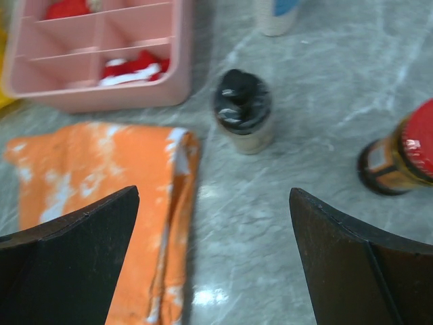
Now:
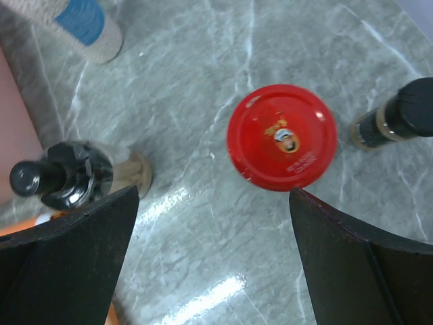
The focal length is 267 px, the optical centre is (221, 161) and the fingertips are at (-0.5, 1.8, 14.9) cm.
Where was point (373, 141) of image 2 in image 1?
out of view
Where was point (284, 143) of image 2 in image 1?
out of view
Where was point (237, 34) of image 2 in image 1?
[394, 59]
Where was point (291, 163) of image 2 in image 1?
out of view
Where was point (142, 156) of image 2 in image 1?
[271, 121]
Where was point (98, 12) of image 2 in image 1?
out of view
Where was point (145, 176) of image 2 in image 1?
[268, 138]
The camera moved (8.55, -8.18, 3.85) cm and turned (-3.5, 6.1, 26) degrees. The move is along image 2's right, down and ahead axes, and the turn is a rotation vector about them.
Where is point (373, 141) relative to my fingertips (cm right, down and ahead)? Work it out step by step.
Same point in image 1: out of view, so can't triangulate
Estimated depth ≈ 24.3 cm
Right of the camera = (x - centre x) × depth / focal length = (373 - 221) × 24.3 / 267 = 13.8 cm
Down from the camera = (y - centre y) × depth / focal length = (141 - 161) × 24.3 / 267 = -1.8 cm
Offset = (right, down, depth) - fingertips = (13.8, -1.8, 24.3) - (-0.5, 1.8, 14.9) = (14.3, -3.6, 9.4) cm
Between the fingers? no
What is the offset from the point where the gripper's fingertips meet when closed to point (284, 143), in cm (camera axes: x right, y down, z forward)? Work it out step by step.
Same point in image 1: out of view, so can't triangulate
Estimated depth ≈ 15.8 cm
Right of the camera = (x - centre x) × depth / focal length = (284 - 221) × 15.8 / 267 = 3.7 cm
Down from the camera = (y - centre y) × depth / focal length = (143 - 161) × 15.8 / 267 = -1.1 cm
Offset = (right, down, depth) - fingertips = (3.7, -1.1, 15.8) - (-0.5, 1.8, 14.9) = (4.2, -2.9, 0.9) cm
Between the fingers? no
